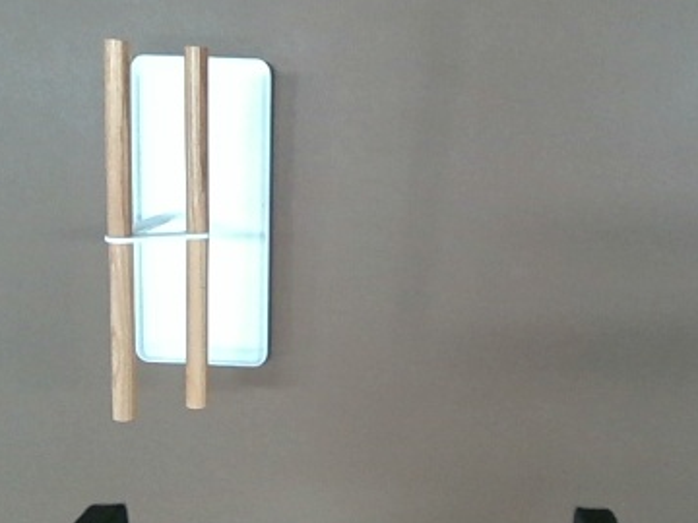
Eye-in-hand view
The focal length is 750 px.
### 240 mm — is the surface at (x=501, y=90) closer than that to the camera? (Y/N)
N

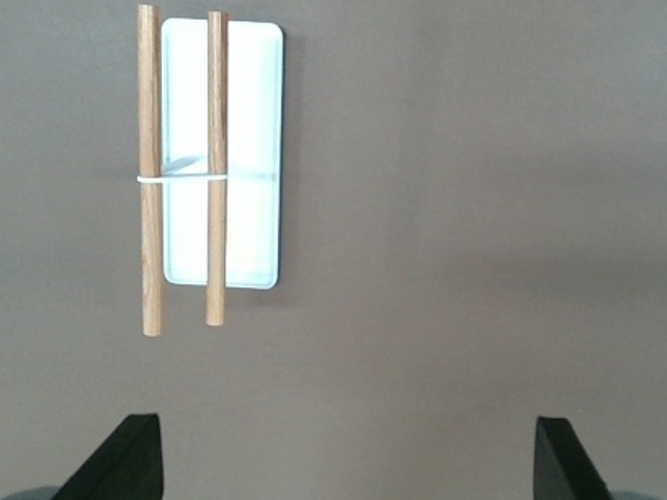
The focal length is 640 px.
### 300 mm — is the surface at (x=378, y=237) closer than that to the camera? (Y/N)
N

